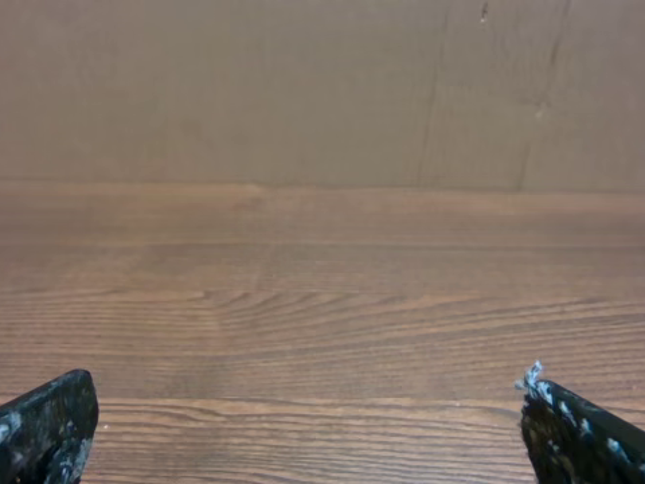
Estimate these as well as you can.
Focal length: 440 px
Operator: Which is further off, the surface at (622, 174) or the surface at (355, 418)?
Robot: The surface at (622, 174)
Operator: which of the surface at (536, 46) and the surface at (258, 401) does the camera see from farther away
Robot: The surface at (536, 46)
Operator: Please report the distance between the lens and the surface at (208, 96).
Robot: 56.3 centimeters
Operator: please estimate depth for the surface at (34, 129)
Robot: 58.1 centimeters
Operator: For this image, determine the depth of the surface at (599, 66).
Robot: 55.4 centimeters
